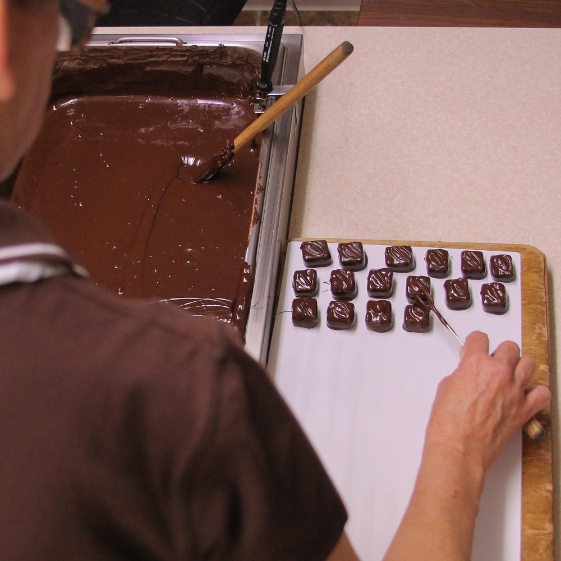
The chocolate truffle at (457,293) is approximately 2 cm in width.
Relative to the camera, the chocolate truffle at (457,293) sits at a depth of 77 cm.
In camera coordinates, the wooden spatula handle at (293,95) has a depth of 81 cm.
